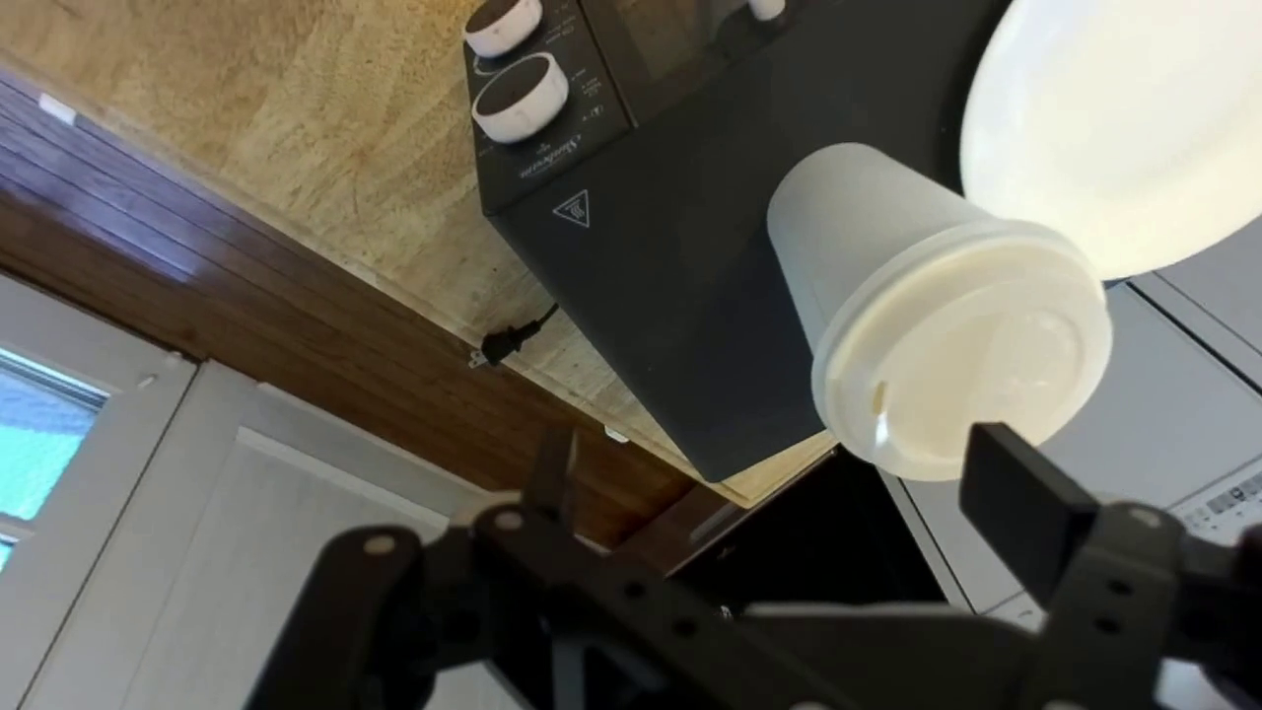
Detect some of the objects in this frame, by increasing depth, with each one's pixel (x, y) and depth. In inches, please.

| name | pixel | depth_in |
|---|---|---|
| white paper cup | [926, 316] | 7.9 |
| black toaster oven | [639, 201] | 11.4 |
| white plate | [1131, 130] | 11.5 |
| white cabinet door | [183, 607] | 48.7 |
| white cabinet door | [1166, 423] | 53.0 |
| white cabinet door | [86, 403] | 53.0 |

